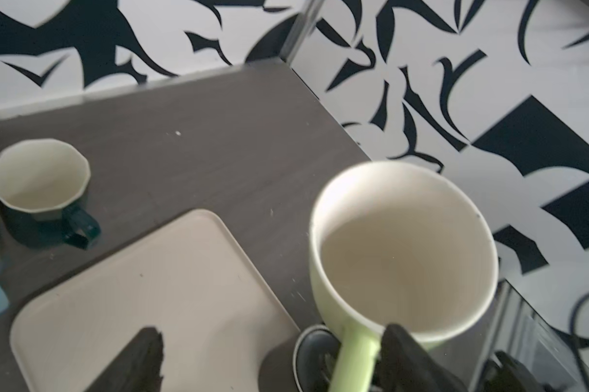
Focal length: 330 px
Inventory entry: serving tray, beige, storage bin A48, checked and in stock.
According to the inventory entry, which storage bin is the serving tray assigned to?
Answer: A48
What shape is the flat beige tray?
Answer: Rectangle with rounded corners
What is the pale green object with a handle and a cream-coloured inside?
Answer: A mug
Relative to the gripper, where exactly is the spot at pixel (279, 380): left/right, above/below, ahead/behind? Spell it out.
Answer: Right two centimetres, down twenty-eight centimetres and forward sixteen centimetres
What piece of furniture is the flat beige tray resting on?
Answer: Table
